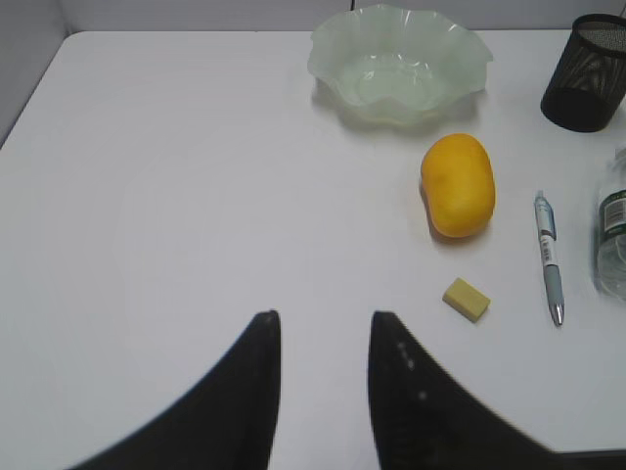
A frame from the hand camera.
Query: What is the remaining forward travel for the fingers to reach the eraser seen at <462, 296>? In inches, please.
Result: 9.7in.
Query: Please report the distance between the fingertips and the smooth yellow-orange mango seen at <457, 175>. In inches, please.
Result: 13.5in from the fingertips.
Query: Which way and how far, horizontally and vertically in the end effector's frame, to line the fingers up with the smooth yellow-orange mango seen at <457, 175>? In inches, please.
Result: Move the gripper 4.9in right and 1.7in down.
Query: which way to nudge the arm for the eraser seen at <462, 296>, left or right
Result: Right, judging by the image.
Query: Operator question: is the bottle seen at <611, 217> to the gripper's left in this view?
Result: No.
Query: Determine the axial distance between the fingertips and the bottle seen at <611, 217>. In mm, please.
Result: 288mm forward.
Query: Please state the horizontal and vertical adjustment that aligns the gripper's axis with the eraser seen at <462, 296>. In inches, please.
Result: It's 4.6in right and 4.9in down in the gripper's frame.
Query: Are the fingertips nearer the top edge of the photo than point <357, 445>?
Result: Yes.
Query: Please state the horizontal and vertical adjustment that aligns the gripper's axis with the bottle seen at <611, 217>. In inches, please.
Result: Go 9.8in right and 2.8in down.
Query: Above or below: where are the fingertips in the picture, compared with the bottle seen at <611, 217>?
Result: The fingertips appear below the bottle seen at <611, 217> in the picture.
